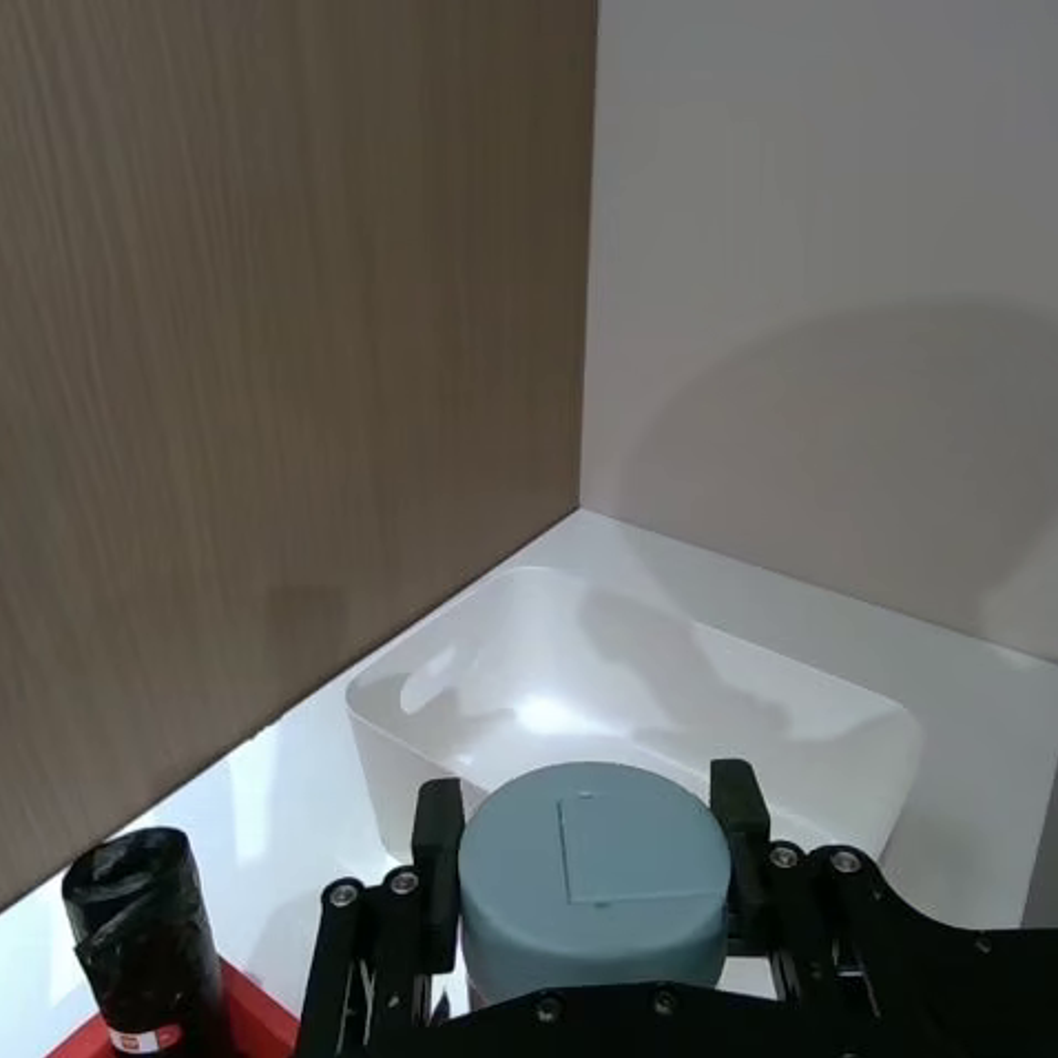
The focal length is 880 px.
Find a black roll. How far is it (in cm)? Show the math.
Pixel: (147, 957)
Opposite edges: (84, 969), (211, 938)
Size in pixels = sqrt((211 - 84)^2 + (969 - 938)^2) = 131 px
Actual size ≈ 5.1 cm
Distance = focal length * actual size / size in pixels = 880 * 5.1 / 131 = 34.3 cm
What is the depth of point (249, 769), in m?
0.61
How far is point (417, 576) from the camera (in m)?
0.75
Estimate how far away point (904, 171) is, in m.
0.64
